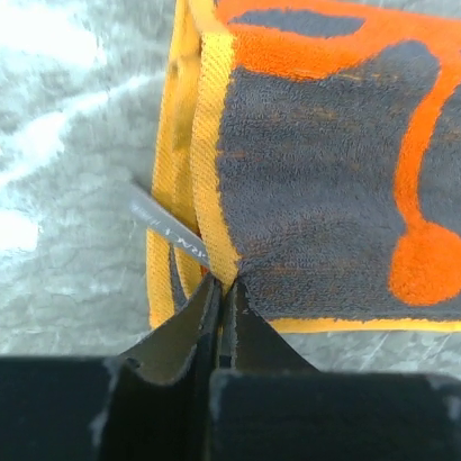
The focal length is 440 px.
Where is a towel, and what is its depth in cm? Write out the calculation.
Pixel: (389, 168)
Edge pixels: (371, 329), (400, 11)
Size in pixels = √((400 − 371)² + (329 − 11)²) = 319 px
Real size ≈ 13.1 cm
Depth = focal length × real size ÷ size in pixels = 440 × 13.1 ÷ 319 = 18.1 cm
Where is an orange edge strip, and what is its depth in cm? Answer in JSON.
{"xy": [289, 325], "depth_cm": 17.8}
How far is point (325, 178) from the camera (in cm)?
16.6
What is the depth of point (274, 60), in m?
0.15
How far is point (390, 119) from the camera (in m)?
0.17
